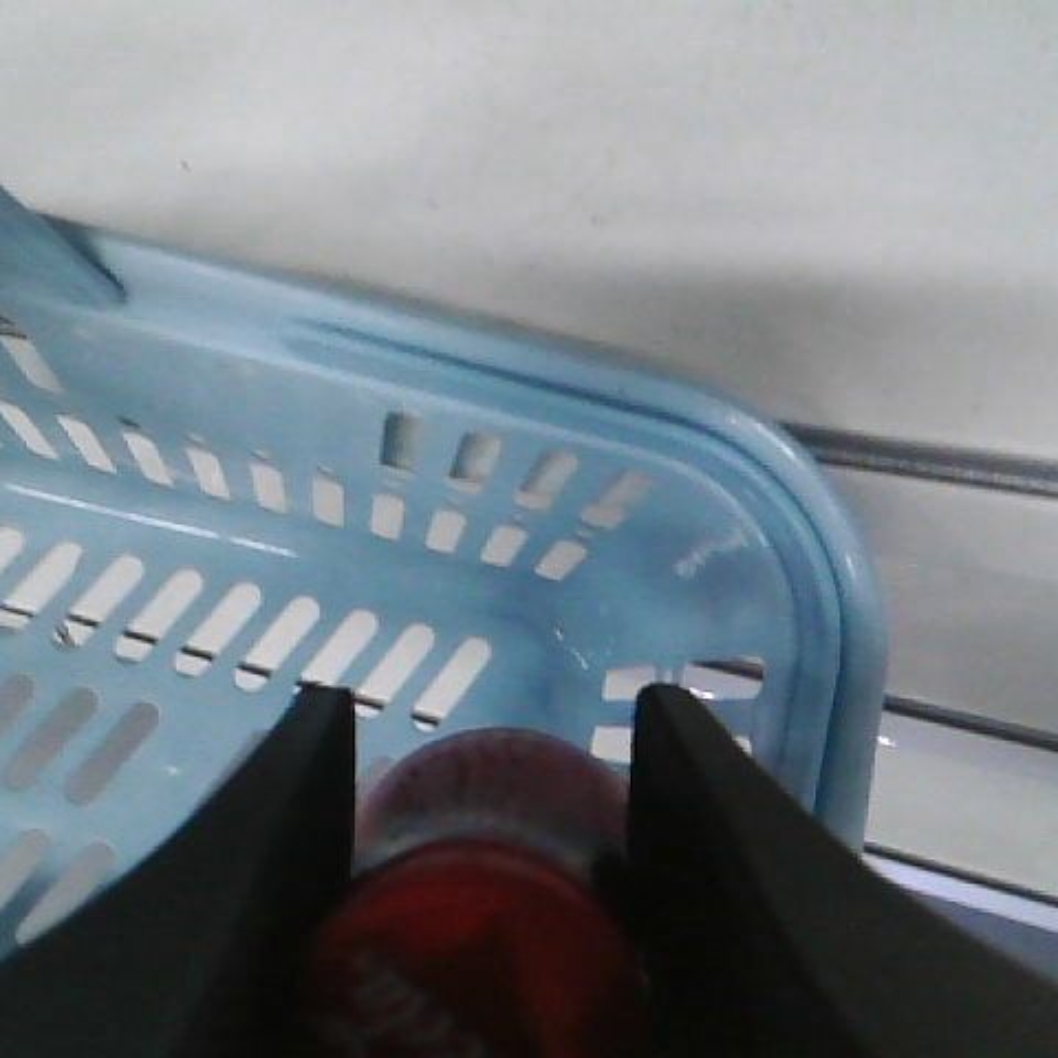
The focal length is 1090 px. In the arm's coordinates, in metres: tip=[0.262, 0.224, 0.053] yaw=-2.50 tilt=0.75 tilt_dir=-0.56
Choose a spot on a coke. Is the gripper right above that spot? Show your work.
Coke: pixel (481, 913)
Where the gripper would land: (492, 762)
Gap right in the picture ≈ 0.008 m
Gap up in the picture ≈ -0.015 m
Picture right, in the arm's axes = (cos(yaw), sin(yaw)) = (cos(-2.50), sin(-2.50)) = (-0.801, -0.598)
Picture up, in the arm's axes = (-sin(yaw), cos(yaw)) = (0.598, -0.801)
Move = gap right × picture right + gap up × picture up = 0.008 × (-0.801, -0.598) + (-0.015) × (0.598, -0.801) = (-0.015, 0.007) m
Target = tip + move = (0.262, 0.224) + (-0.015, 0.007) = (0.247, 0.231) m
Distance to move = √((-0.015)² + 0.007²) = 0.017 m
Lined up (within 0.02 m)? 0.017 < 0.02, so yes
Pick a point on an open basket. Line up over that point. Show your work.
Open basket: pixel (759, 519)
Where the gripper would land: (492, 762)
Gap right in the picture ≈ 0.028 m
Gap up in the picture ≈ 0.040 m
Picture right, in the arm's axes = (cos(yaw), sin(yaw)) = (cos(-2.50), sin(-2.50)) = (-0.801, -0.598)
Picture up, in the arm's axes = (-sin(yaw), cos(yaw)) = (0.598, -0.801)
Move = gap right × picture right + gap up × picture up = 0.028 × (-0.801, -0.598) + 0.040 × (0.598, -0.801) = (0.001, -0.049) m
Target = tip + move = (0.262, 0.224) + (0.001, -0.049) = (0.263, 0.175) m
Distance to move = √(0.001² + (-0.049)²) = 0.049 m
Lined up before the move (within 0.02 m)? 0.049 ≥ 0.02, so no
